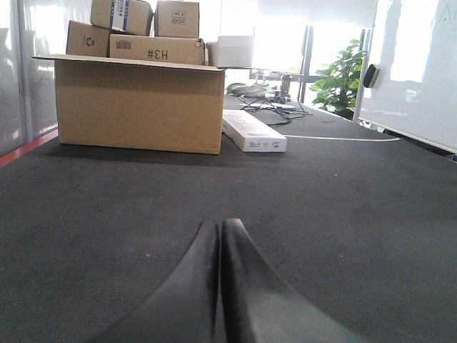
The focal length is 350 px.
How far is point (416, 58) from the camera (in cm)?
140.2
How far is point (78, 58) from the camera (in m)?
0.873
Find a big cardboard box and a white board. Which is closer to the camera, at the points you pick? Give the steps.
Big cardboard box: at (139, 103), depth ≈ 94.7 cm
White board: at (418, 71), depth ≈ 139.4 cm
Depths: 94.7 < 139.4
Answer: big cardboard box
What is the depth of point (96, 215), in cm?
58.4
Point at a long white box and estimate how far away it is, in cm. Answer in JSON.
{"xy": [253, 132], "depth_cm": 112.3}
